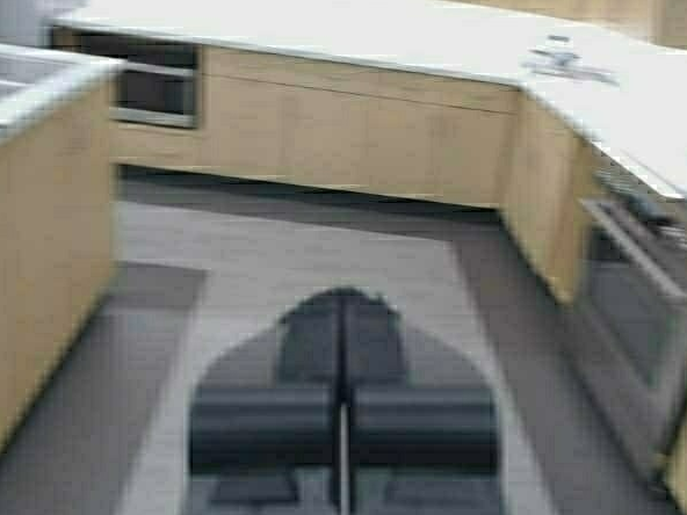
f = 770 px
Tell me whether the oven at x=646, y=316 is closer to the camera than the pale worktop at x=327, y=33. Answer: Yep
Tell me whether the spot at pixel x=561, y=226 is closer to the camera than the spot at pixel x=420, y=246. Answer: Yep
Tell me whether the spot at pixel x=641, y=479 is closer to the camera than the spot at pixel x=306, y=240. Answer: Yep
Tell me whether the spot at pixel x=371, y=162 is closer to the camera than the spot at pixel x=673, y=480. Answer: Nope
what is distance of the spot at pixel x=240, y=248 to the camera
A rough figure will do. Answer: About 11 feet
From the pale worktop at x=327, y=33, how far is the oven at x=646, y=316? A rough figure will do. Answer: About 8 feet
